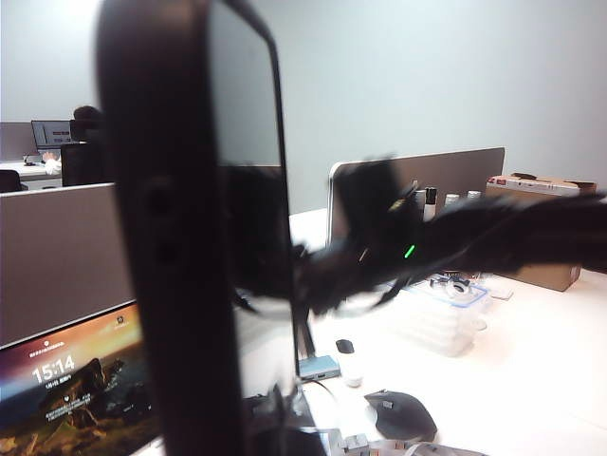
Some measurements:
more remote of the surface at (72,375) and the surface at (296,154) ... surface at (296,154)
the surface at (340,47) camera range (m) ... 2.75
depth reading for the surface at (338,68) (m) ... 2.78
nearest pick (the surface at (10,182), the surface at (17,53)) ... surface at (10,182)
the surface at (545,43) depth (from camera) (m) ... 1.94
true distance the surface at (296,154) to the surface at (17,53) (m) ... 2.35
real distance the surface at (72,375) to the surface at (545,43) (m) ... 2.19
